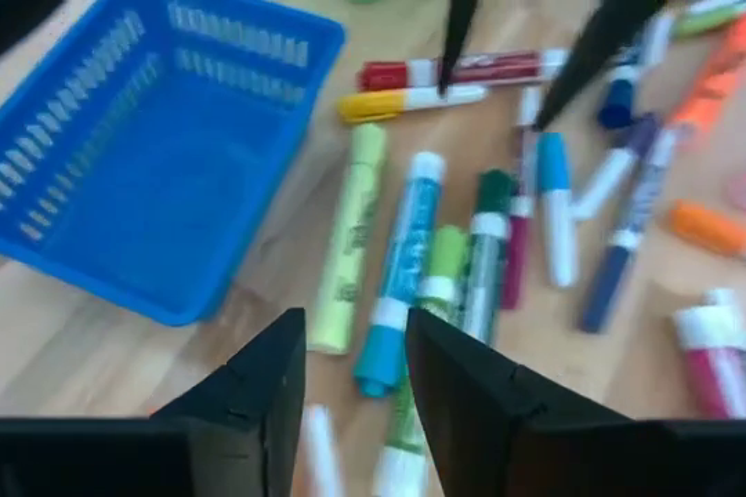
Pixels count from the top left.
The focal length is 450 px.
Query: Should the pink-capped marker seen at (x=522, y=145) be moved right in order to line up with the stationary gripper? (yes/no)
Result: no
Query: Would the blue marker seen at (x=380, y=365) be too far away for the gripper fingertips to reach if they can move at most 0.04 m in a straight line? (yes/no)
Result: yes
Query: For the blue marker seen at (x=380, y=365) to end up at the blue basket seen at (x=111, y=181), does it shift right or left?
Result: left
Query: Direction in the image for moving the green marker seen at (x=340, y=278) to the blue marker seen at (x=380, y=365)? Answer up or down.
Result: down
Query: Going by the image alone, is the blue basket seen at (x=111, y=181) on the right or the left of the green marker seen at (x=340, y=278)?
Result: left
Query: The pink-capped marker seen at (x=522, y=145) won't move. To reach it, does the green marker seen at (x=340, y=278) go up or down in the image?
Result: up
